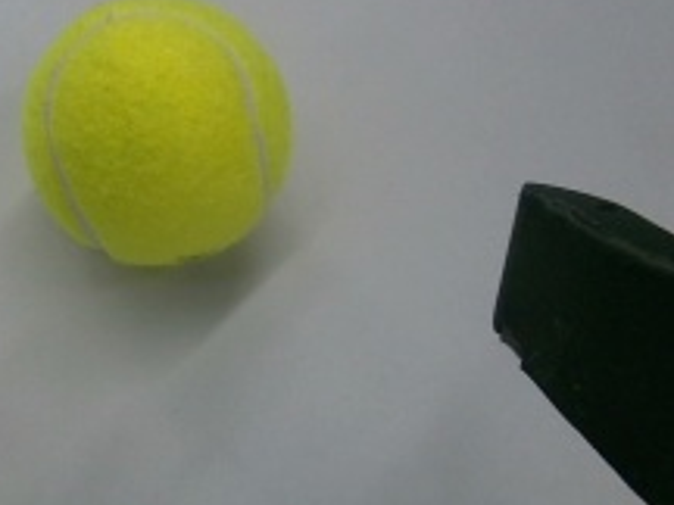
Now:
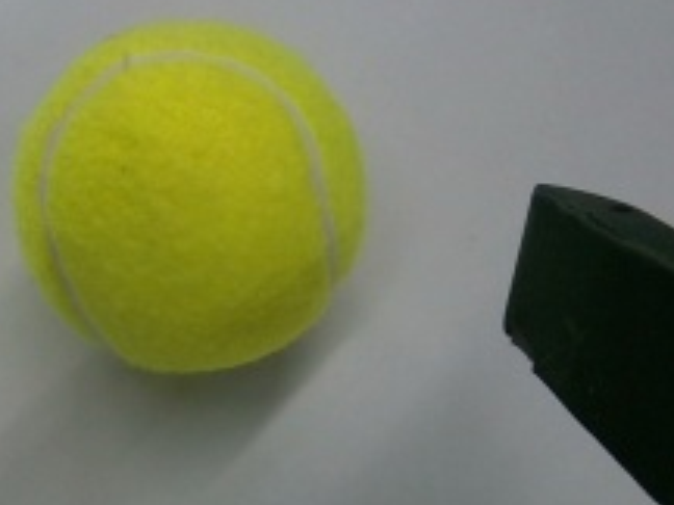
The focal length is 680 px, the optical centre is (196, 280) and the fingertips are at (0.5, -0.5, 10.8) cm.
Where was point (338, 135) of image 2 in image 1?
[266, 73]
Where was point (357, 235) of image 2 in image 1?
[285, 152]
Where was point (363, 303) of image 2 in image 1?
[302, 228]
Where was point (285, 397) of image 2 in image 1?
[239, 298]
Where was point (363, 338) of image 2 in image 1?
[304, 259]
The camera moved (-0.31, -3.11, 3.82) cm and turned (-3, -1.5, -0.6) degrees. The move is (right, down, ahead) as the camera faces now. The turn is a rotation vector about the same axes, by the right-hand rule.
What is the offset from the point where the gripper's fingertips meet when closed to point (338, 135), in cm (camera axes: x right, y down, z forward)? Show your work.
Match in image 1: (266, 73)
Lens distortion: small
With the camera's turn undone = (266, 73) rotated by (3, 1.5, 0.6) degrees = (288, 34)
Disparity in y = 34 - 135 = -101 px
Pixels from centre = 34 - 280 = -246 px
Depth = (focal length × move down - pixels from centre × move ahead) / disparity = (680 × (-3.11) - (-246) × 3.82) / (-101) = (-2114.8 - (-939.72)) / (-101) = -1175.08 / (-101) = 11.6 cm
Right of the camera = (x - centre x) × depth / focal length = (338 - 196) × 11.6 / 680 = 2.4 cm
Down from the camera = (y - centre y) × depth / focal length = (135 - 280) × 11.6 / 680 = -2.5 cm
Offset = (right, down, depth) - fingertips = (2.4, -2.5, 11.6) - (0.5, -0.5, 10.8) = (1.9, -2.0, 0.8) cm
Between the fingers? maybe
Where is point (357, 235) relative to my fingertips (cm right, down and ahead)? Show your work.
Match in image 1: (285, 152)
Lens distortion: small
With the camera's turn undone = (285, 152) rotated by (3, 1.5, 0.6) degrees = (306, 115)
Disparity in y = 115 - 235 = -120 px
Pixels from centre = 115 - 280 = -165 px
Depth = (focal length × move down - pixels from centre × move ahead) / disparity = (680 × (-3.11) - (-165) × 3.82) / (-120) = (-2114.8 - (-630.3)) / (-120) = -1484.5 / (-120) = 12.4 cm
Right of the camera = (x - centre x) × depth / focal length = (357 - 196) × 12.4 / 680 = 2.9 cm
Down from the camera = (y - centre y) × depth / focal length = (235 - 280) × 12.4 / 680 = -0.8 cm
Offset = (right, down, depth) - fingertips = (2.9, -0.8, 12.4) - (0.5, -0.5, 10.8) = (2.4, -0.3, 1.6) cm
Between the fingers? no
